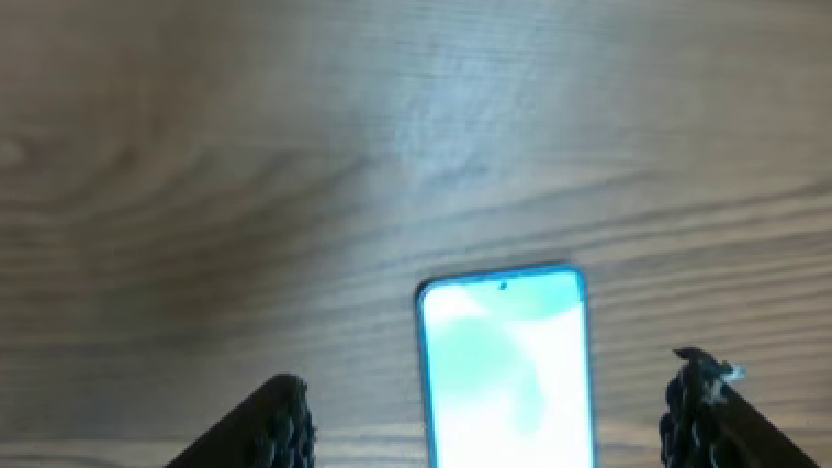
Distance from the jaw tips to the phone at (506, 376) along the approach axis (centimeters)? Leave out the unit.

17

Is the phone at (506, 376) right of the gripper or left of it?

right

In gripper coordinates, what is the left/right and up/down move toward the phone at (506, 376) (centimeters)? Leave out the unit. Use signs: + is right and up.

[2, -15]

